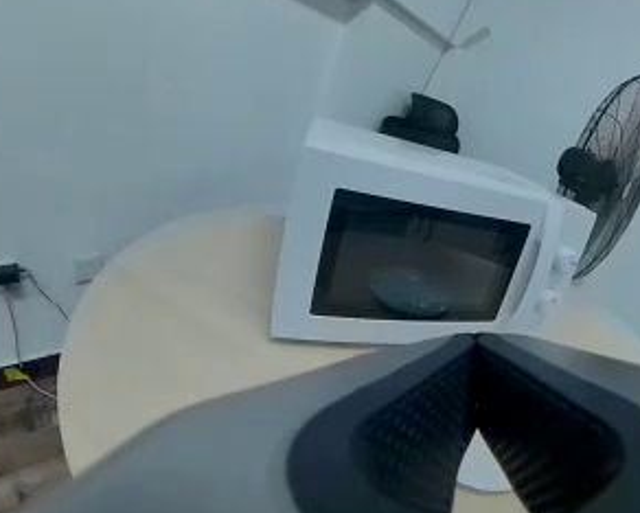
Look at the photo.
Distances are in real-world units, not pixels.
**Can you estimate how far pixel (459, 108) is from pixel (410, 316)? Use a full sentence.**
As the crow flies, pixel (410, 316) to pixel (459, 108) is 154.5 cm.

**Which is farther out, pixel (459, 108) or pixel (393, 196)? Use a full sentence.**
From the camera's viewpoint, the farther of pixel (459, 108) and pixel (393, 196) is pixel (459, 108).

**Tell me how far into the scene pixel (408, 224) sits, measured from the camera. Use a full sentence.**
The depth of pixel (408, 224) is 38.4 cm.

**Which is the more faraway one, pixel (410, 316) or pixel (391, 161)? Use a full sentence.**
Measured from the camera, the farther of pixel (410, 316) and pixel (391, 161) is pixel (410, 316).

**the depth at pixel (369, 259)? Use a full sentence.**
Pixel (369, 259) has a depth from the camera of 40.7 cm.

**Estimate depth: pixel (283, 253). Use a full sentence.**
Pixel (283, 253) is at a depth of 39.8 cm.

